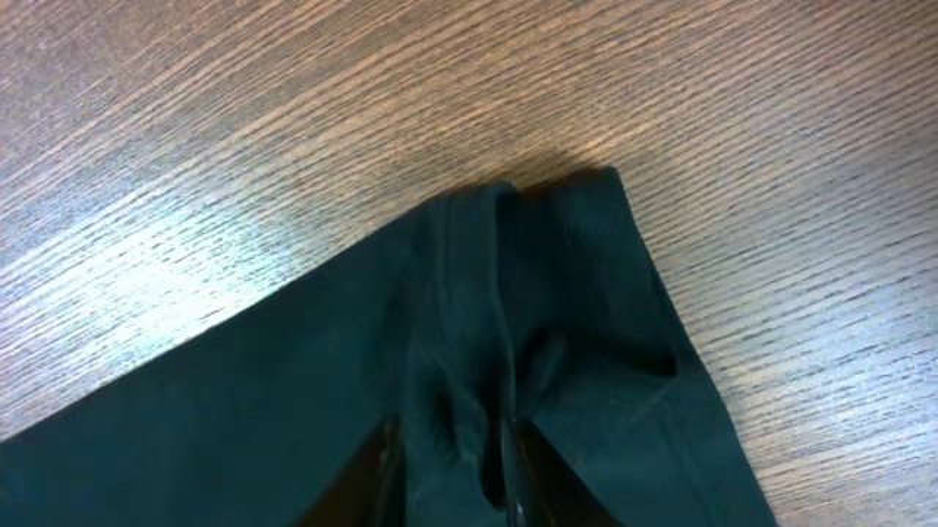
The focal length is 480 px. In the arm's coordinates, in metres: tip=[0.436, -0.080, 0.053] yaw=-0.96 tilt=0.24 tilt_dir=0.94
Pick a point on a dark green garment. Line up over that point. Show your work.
Dark green garment: pixel (493, 300)
Spot straight below the gripper: (478, 341)
Offset right in the image ≈ 0.004 m
Offset up in the image ≈ 0.013 m
Image right, in the arm's axes = (cos(yaw), sin(yaw)) = (cos(-0.96), sin(-0.96)) = (0.574, -0.819)
Image up, in the arm's axes = (-sin(yaw), cos(yaw)) = (0.819, 0.574)
Move = offset right × image right + offset up × image up = 0.004 × (0.574, -0.819) + 0.013 × (0.819, 0.574) = (0.013, 0.004) m
New position = tip + move = (0.436, -0.080) + (0.013, 0.004) = (0.449, -0.076) m
Distance to move = √(0.013² + 0.004²) = 0.014 m
Lined up already (within 0.02 m)? 0.014 < 0.02, so yes
